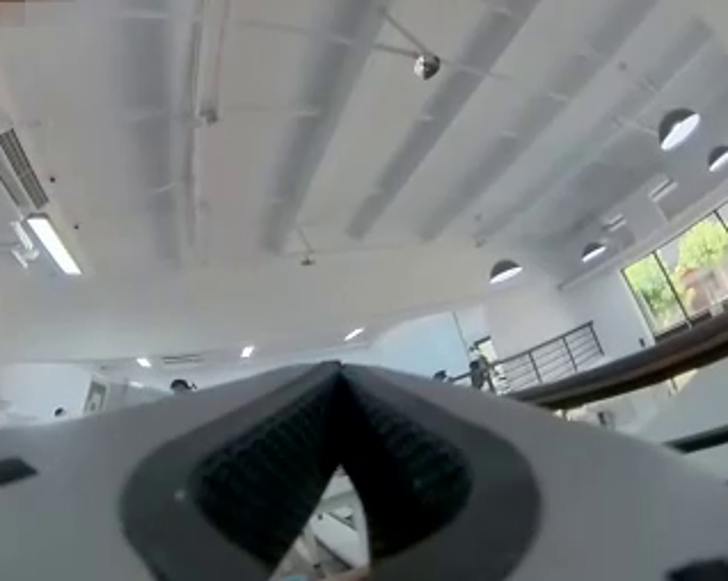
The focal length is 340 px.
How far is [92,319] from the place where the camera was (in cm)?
400.8

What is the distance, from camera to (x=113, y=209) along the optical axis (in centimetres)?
309.8

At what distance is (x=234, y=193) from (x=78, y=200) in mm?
1671

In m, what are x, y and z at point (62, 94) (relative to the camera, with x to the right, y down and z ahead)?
(-2.274, -1.313, 1.766)

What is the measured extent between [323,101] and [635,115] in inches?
186.05

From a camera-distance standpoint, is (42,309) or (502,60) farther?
(42,309)

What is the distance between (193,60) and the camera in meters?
1.899

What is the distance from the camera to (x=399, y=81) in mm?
2937

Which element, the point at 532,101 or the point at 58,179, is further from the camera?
the point at 532,101

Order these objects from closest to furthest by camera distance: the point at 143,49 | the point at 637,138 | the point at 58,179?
1. the point at 143,49
2. the point at 58,179
3. the point at 637,138

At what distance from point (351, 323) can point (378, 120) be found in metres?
3.121

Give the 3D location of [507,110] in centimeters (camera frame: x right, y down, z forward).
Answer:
(179.6, -211.6, 365.3)

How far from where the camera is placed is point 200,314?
463.0 cm

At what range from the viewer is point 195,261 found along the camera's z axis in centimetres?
455.3

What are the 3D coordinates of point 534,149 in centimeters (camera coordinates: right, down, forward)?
(246.3, -189.1, 433.4)

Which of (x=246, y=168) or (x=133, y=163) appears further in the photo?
(x=246, y=168)

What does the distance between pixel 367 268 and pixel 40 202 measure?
449.3cm

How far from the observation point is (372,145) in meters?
3.774

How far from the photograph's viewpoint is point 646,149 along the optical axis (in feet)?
15.907

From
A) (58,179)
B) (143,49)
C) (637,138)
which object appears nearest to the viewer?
(143,49)

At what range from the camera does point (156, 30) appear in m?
1.622

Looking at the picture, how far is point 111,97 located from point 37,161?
1.029 metres

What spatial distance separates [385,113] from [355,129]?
371 mm
